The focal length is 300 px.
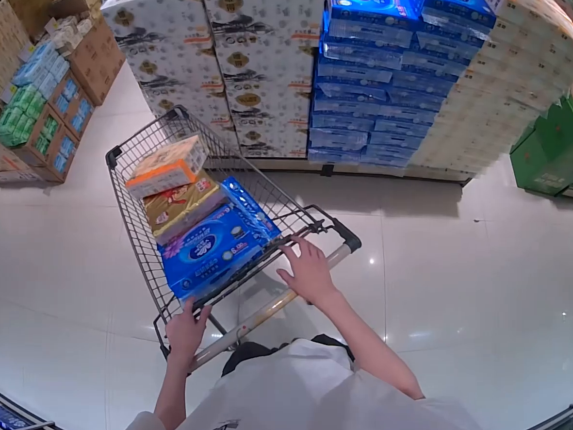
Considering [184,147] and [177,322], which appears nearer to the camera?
[177,322]

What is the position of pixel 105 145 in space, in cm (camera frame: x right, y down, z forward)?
(-132.6, -51.5, 186.6)

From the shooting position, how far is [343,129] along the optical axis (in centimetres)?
127.3

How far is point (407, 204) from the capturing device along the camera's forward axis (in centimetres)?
173.3

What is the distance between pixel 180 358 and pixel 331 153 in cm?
121.5

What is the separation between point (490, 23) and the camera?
0.63m

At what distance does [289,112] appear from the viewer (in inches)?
50.00

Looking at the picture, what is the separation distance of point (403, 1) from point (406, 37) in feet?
0.44

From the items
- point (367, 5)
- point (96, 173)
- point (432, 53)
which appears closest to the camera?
point (367, 5)

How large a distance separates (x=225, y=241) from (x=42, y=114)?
177.4cm

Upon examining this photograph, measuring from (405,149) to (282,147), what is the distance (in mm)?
631

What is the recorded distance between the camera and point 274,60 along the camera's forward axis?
0.96 meters

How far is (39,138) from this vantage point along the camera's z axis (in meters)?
1.42

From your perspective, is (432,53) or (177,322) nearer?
(177,322)

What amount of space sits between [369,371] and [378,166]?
124.2 centimetres

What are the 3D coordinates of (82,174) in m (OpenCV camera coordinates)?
(-1.486, -0.301, 1.798)

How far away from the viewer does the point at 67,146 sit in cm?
173.5

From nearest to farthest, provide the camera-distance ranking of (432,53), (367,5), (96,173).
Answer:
(367,5) → (432,53) → (96,173)

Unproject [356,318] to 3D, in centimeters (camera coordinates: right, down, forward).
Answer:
(12.6, 18.6, 50.4)

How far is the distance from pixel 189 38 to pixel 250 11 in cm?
23.9

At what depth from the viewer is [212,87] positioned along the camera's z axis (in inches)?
43.22

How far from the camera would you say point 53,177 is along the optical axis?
166.3 cm

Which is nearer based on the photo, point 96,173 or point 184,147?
point 184,147
